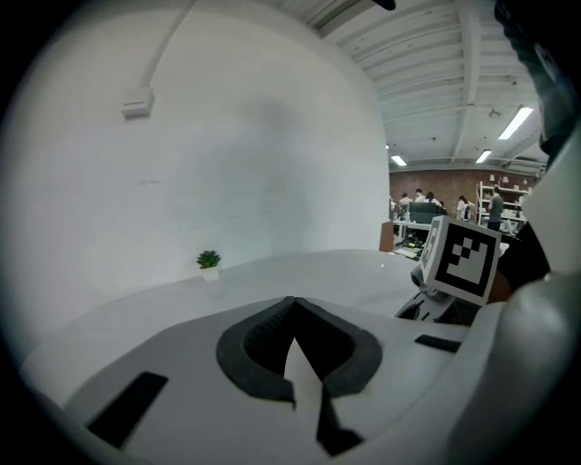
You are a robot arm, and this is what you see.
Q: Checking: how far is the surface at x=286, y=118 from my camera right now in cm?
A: 50.2
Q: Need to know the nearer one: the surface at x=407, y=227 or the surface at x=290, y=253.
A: surface at x=290, y=253
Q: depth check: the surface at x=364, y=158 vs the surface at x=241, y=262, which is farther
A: surface at x=364, y=158
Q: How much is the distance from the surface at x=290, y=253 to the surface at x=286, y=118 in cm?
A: 60.4
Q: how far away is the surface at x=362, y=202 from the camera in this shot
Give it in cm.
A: 95.2
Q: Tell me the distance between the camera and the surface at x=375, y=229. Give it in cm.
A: 116.2
